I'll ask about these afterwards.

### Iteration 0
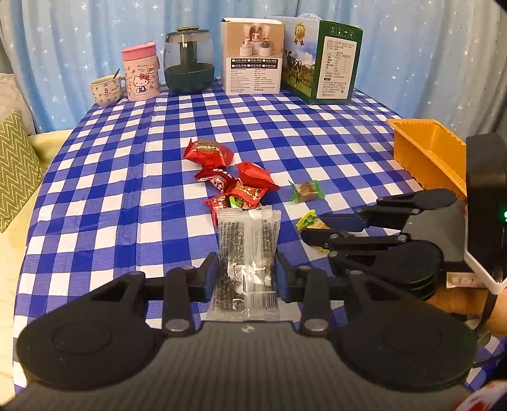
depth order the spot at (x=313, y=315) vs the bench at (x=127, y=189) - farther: bench at (x=127, y=189)
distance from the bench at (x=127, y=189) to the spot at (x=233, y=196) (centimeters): 14
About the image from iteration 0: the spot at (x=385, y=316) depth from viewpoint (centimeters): 6

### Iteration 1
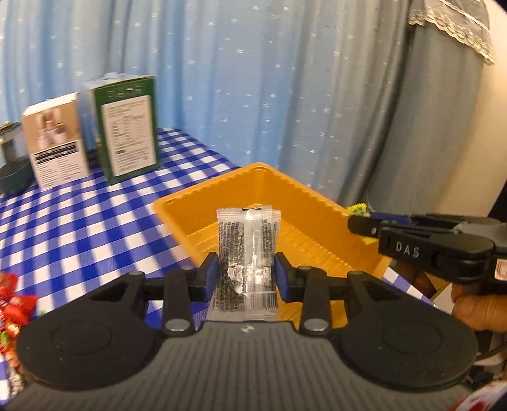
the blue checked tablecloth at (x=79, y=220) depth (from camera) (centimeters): 33
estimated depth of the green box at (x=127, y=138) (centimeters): 40
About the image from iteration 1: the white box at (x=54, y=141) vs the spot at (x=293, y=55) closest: white box at (x=54, y=141)
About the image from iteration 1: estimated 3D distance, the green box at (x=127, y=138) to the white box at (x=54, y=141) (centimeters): 18
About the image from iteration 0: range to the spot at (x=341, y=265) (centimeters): 15
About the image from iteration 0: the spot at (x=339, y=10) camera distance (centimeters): 57
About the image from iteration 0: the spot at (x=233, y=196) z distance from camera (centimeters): 26
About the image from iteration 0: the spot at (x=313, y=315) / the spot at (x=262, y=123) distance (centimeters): 38
